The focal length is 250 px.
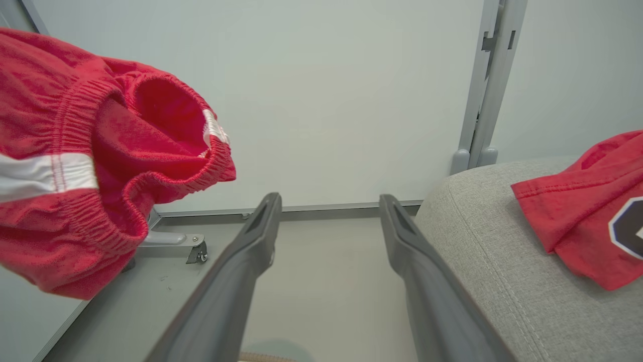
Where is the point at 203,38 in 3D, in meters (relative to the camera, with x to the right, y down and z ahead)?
(-0.252, -0.304, 0.520)

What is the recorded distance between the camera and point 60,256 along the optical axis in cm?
12.9

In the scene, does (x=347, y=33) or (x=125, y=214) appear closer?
(x=125, y=214)

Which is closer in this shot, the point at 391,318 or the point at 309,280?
the point at 391,318

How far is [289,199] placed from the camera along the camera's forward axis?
0.747 meters

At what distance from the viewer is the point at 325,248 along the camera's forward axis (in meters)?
0.704

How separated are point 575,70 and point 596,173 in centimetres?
48.4

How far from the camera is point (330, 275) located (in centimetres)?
63.0

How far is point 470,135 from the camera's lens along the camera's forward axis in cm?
59.4

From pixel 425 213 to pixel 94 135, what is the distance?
15.51 inches

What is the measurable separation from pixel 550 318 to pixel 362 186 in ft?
1.712

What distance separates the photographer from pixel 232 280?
0.225 feet

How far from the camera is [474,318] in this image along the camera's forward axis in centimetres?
5.8

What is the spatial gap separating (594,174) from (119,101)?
1.188 ft

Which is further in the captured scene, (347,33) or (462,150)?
(462,150)

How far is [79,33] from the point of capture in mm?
522

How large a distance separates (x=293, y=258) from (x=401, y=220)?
25.27 inches

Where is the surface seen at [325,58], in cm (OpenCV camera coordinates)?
(1.0, -26.2, 52.7)

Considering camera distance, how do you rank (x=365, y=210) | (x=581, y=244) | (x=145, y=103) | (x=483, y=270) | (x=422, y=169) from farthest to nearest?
1. (x=365, y=210)
2. (x=422, y=169)
3. (x=483, y=270)
4. (x=581, y=244)
5. (x=145, y=103)

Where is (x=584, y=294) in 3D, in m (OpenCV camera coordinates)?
(0.212, 0.092, 0.187)

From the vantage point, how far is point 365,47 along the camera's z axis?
1.672 feet

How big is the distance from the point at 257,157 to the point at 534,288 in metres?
0.609

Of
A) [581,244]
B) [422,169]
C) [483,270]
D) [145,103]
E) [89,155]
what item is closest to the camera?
[89,155]
